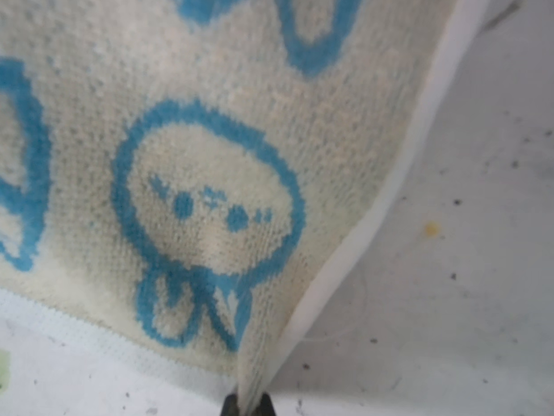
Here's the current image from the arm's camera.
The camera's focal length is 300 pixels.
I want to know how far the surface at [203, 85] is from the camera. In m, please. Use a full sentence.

The estimated depth of the surface at [203, 85] from the camera is 0.066 metres.

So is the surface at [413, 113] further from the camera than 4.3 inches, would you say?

No.

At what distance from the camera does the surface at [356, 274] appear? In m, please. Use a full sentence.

Along the camera's viewing axis, the surface at [356, 274] is 0.093 metres out.

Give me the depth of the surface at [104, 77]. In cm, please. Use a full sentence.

In this image, the depth of the surface at [104, 77] is roughly 6.1 centimetres.

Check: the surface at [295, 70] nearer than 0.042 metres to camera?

No.

